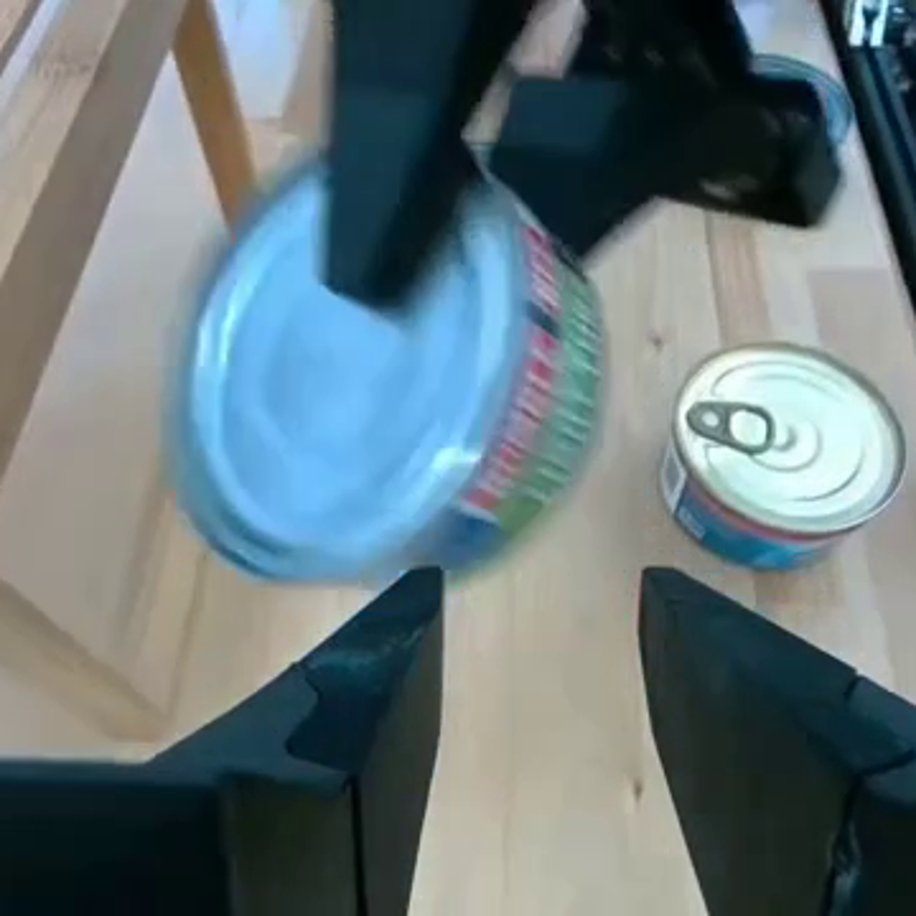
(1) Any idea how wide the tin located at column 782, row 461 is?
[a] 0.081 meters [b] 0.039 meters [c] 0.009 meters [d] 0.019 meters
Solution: a
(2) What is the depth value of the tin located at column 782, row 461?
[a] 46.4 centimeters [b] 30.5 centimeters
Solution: b
